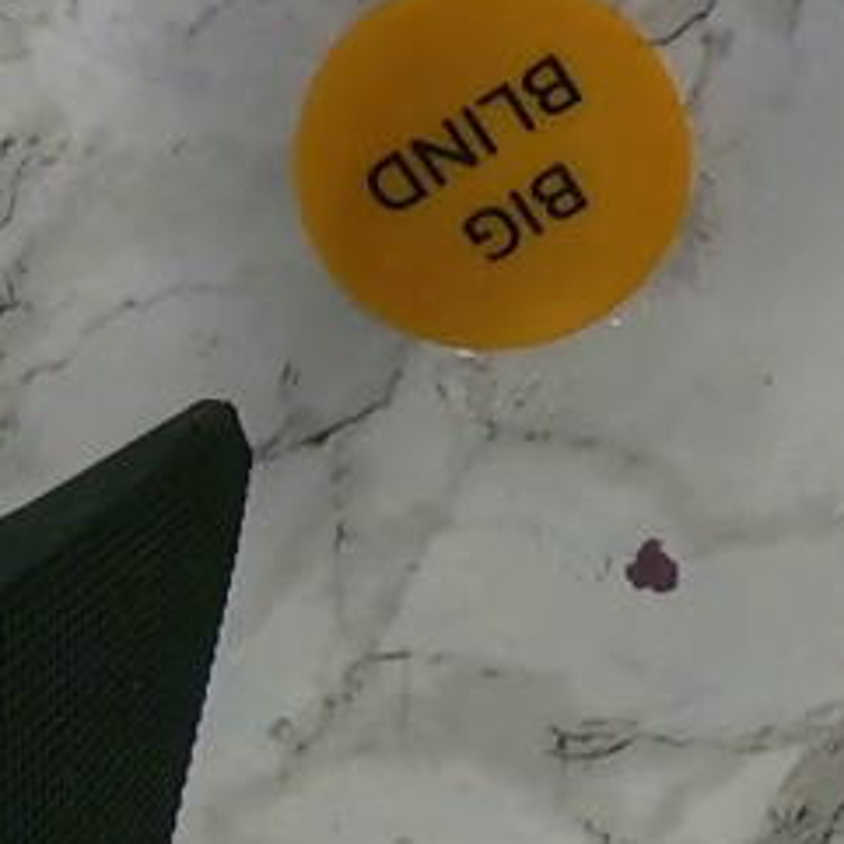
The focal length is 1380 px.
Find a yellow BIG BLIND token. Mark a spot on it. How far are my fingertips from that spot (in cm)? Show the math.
Where the fingertips would meet: pixel (558, 436), depth: about 14.9 cm
Yellow BIG BLIND token: pixel (495, 159), depth: about 16.9 cm
Forward = object depth - fingertip depth = 16.9 - 14.9 = 2.0 cm
Right of the fingertips: about -0.9 cm
Down from the fingertips: about -3.1 cm
Total distance = sqrt(forward^2 + right^2 + down^2) = sqrt(2.0^2 + (-0.9)^2 + (-3.1)^2) = 3.8 cm
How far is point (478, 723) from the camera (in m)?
0.209
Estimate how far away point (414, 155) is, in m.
0.168
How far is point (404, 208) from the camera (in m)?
0.170
